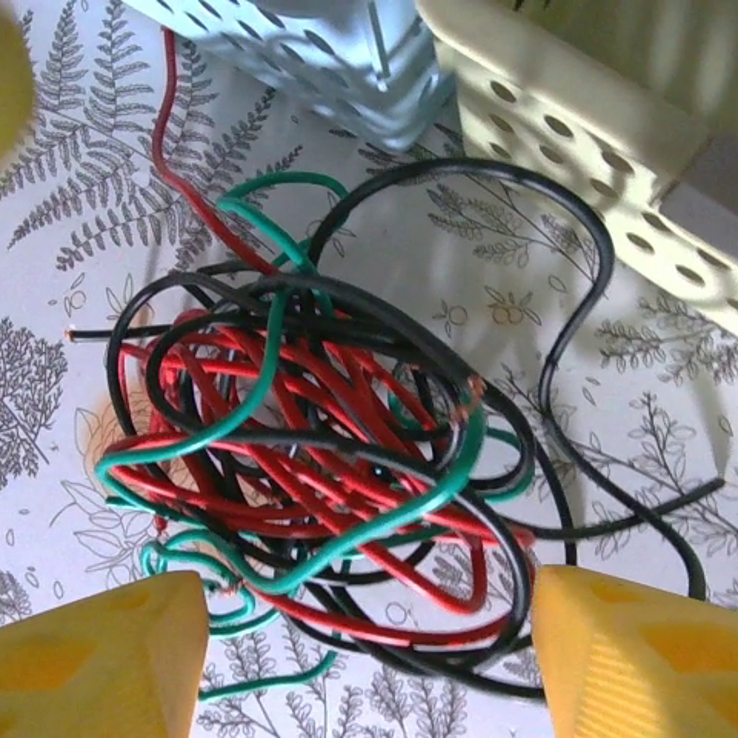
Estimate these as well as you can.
**Fingertips: closer than 2 inches to the walled pale plastic basket at [355, 60]? True or false?**
False

